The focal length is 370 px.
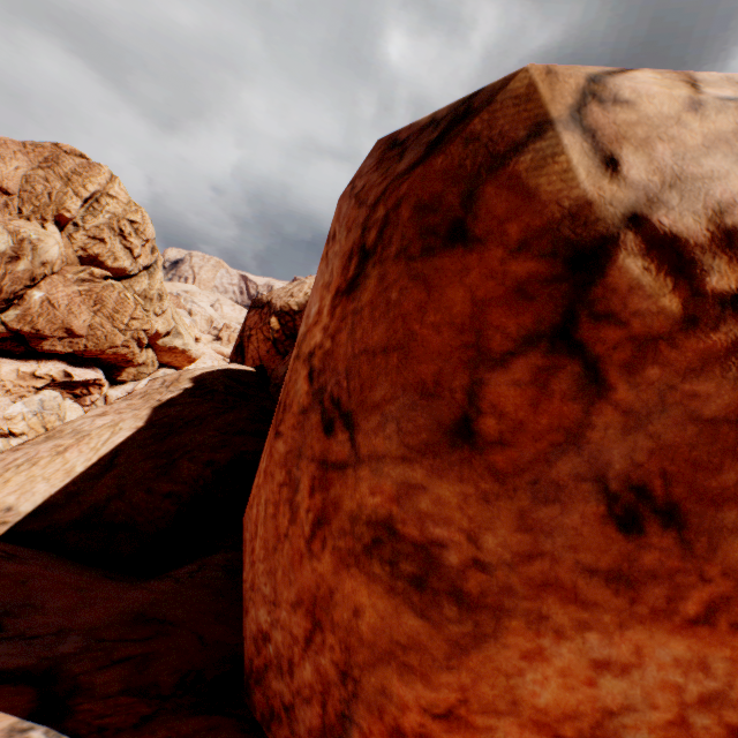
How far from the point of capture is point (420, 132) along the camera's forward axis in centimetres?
311

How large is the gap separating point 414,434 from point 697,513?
167 centimetres

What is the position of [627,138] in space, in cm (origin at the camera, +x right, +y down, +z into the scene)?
(155, -138, 221)

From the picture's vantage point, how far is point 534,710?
253 cm

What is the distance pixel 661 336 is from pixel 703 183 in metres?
0.96

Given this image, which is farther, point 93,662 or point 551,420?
point 93,662

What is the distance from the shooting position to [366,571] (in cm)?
296

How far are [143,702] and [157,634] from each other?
1.76 metres

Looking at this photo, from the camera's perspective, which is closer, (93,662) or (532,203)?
(532,203)

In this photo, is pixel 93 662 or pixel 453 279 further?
pixel 93 662

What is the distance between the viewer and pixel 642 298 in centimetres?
199

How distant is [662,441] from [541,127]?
1989 mm

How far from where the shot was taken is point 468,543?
249cm

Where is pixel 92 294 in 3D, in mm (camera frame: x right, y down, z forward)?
(-31317, -8434, 41844)

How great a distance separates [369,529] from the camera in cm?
293

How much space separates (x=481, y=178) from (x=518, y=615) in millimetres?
2862

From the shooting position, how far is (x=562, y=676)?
245 cm

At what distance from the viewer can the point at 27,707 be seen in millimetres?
3949

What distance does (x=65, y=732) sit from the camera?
12.0 ft

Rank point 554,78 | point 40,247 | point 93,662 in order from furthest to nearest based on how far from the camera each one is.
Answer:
point 40,247 > point 93,662 > point 554,78

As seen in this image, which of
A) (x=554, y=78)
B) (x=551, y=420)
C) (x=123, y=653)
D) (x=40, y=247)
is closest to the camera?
(x=551, y=420)

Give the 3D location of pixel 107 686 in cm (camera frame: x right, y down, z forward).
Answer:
(-333, 405, 470)

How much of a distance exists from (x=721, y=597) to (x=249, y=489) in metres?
12.9
